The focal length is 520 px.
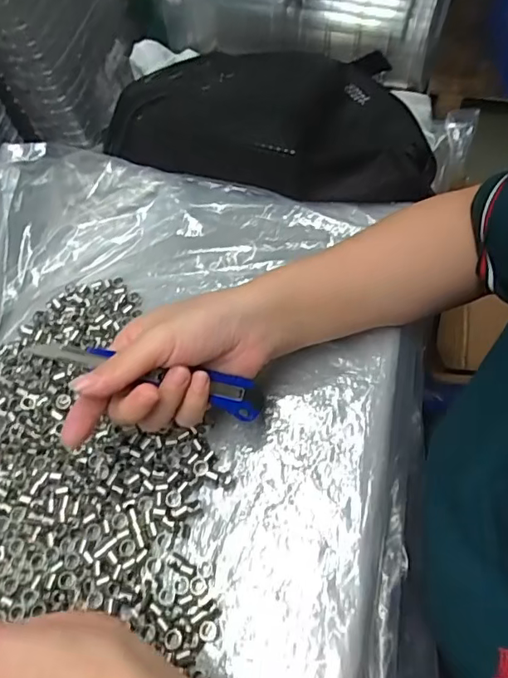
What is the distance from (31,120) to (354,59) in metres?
0.298

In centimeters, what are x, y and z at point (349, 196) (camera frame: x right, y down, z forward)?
(8.2, -12.2, 44.8)

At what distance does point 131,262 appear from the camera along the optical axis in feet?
1.466

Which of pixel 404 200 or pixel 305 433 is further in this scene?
pixel 404 200

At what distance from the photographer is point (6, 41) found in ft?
1.340

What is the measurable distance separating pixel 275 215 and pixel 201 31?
251 millimetres

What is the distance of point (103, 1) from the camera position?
1.549ft

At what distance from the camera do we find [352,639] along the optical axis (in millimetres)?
300

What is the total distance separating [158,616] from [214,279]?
247 millimetres

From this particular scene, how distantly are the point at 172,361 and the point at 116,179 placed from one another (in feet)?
0.832

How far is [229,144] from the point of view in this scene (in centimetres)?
42.6

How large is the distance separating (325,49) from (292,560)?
0.440 meters

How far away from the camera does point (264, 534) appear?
1.094 ft

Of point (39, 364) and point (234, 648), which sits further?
point (39, 364)

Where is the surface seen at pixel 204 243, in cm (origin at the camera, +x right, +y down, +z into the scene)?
(-4.1, -7.9, 43.6)

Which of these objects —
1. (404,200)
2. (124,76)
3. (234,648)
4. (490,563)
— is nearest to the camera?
(490,563)

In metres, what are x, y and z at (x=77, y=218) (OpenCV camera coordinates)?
(-0.156, -0.106, 0.463)

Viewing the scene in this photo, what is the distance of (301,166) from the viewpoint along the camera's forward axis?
43.1 centimetres

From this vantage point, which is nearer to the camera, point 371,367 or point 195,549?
point 195,549

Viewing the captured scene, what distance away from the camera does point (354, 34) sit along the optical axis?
0.476 metres

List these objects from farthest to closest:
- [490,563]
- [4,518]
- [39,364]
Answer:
[39,364] > [4,518] > [490,563]

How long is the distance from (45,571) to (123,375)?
144 mm

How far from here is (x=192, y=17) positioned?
0.539 meters
